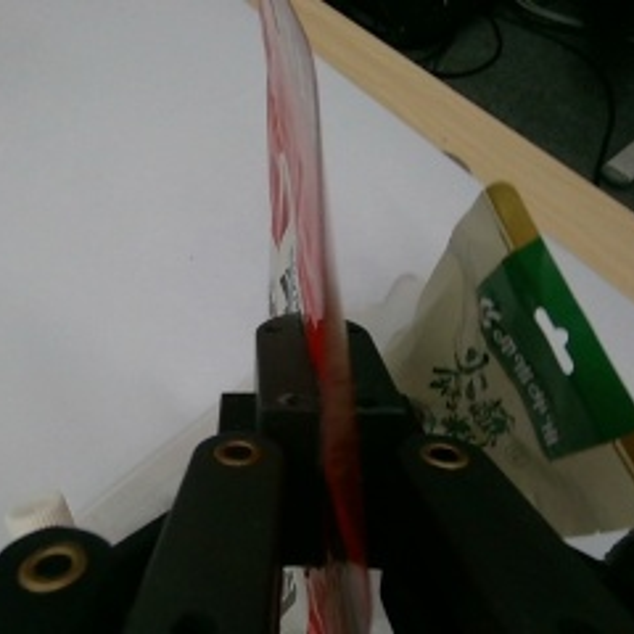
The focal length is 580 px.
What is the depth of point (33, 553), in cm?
5.7
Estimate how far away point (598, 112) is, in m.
1.467
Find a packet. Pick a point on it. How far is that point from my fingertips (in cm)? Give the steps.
Where the fingertips would meet: pixel (296, 350), depth ≈ 11.2 cm
Packet: pixel (497, 360), depth ≈ 23.9 cm
Ahead = object depth − fingertip depth = 23.9 − 11.2 = 12.7 cm
Right of the fingertips ≈ 9.4 cm
Down from the fingertips ≈ 1.2 cm
Distance = √(ahead² + right² + down²) = √(12.7² + 9.4² + 1.2²) = 15.8 cm
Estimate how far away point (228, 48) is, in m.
0.520
